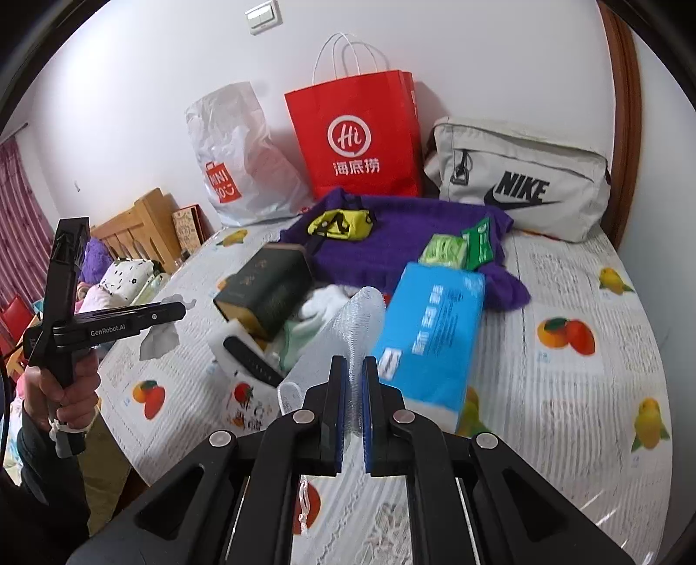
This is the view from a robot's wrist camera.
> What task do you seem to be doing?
Handling a white mesh item at a cluttered table
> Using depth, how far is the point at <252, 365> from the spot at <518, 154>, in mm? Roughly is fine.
492mm.
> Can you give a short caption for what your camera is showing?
A table with a fruit-patterned cover holds bags, boxes and a purple cloth, with black gripper jaws in front and a hand-held gripper at the left.
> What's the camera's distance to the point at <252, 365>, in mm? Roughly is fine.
260mm.
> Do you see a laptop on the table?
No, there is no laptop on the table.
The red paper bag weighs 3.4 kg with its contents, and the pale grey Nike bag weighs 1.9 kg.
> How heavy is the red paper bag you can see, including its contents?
3.4 kg
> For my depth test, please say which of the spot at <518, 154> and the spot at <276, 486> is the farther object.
The spot at <518, 154>.
